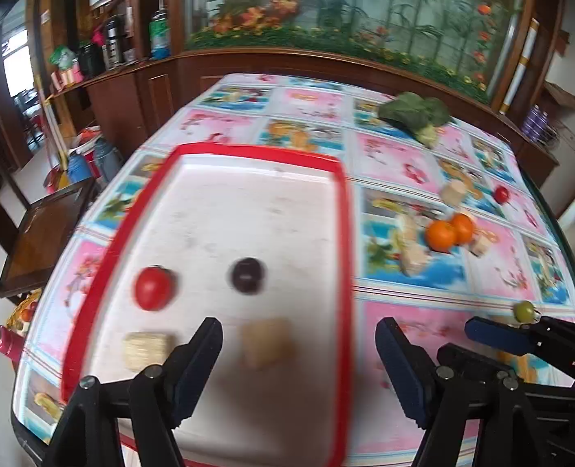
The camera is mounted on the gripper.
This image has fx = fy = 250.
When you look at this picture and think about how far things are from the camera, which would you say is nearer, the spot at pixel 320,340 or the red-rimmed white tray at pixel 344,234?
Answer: the spot at pixel 320,340
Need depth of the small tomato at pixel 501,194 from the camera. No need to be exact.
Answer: ~12 inches
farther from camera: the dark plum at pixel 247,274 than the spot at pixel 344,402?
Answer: yes
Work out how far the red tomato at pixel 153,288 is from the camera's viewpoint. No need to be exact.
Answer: ~6 inches
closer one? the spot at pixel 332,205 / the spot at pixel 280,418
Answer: the spot at pixel 280,418
